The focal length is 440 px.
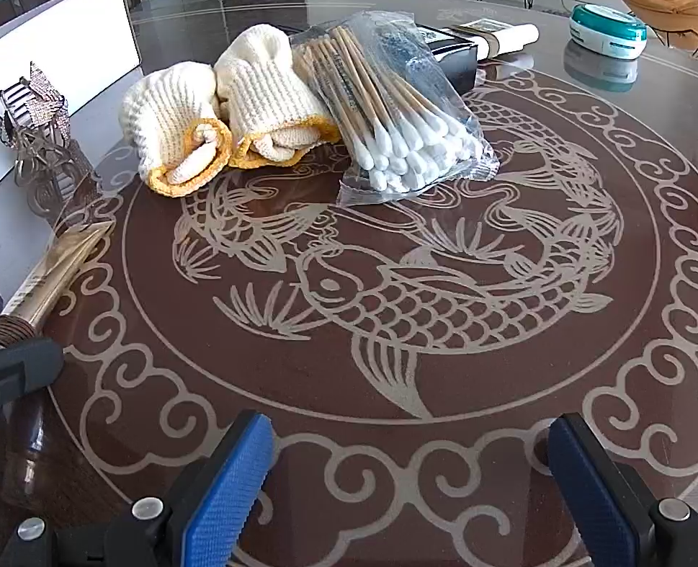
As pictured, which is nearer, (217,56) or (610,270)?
(610,270)

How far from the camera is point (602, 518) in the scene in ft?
0.224

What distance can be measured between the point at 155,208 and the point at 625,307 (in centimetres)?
21.6

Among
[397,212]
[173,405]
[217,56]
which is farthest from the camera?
[217,56]

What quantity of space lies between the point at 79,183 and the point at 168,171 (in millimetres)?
95

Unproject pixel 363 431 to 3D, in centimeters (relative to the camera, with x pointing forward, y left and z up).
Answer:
(12.4, -0.4, -4.3)

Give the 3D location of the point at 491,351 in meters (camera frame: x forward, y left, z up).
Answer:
(0.137, -0.046, -0.022)

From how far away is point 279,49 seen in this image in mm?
218

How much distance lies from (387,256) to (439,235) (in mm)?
23

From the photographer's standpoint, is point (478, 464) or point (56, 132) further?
point (56, 132)

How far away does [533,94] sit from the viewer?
0.824 ft

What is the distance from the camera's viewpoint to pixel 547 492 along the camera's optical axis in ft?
0.343

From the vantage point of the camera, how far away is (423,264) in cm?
16.4

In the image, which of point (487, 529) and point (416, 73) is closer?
point (487, 529)

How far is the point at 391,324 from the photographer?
0.148 meters

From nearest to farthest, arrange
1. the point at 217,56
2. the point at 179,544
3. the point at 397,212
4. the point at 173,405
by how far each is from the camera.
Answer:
the point at 179,544
the point at 173,405
the point at 397,212
the point at 217,56

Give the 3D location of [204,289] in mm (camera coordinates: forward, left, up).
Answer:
(167, 57, -2)

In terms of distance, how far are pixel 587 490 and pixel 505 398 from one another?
0.049 meters

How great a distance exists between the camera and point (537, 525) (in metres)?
0.099

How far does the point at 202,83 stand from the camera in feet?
0.700

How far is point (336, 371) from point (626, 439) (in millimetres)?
95

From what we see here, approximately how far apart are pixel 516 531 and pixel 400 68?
0.198m

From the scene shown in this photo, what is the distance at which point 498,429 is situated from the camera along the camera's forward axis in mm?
120
